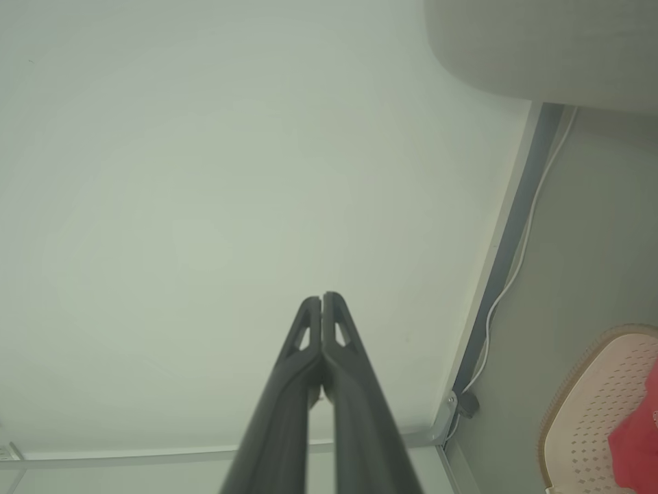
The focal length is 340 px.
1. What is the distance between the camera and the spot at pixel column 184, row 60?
54.7 centimeters
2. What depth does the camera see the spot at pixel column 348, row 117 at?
61.8 centimeters
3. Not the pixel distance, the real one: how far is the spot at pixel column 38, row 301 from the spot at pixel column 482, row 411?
107.4 centimeters
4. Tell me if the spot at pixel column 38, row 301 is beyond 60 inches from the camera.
no
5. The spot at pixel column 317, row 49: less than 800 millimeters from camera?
yes
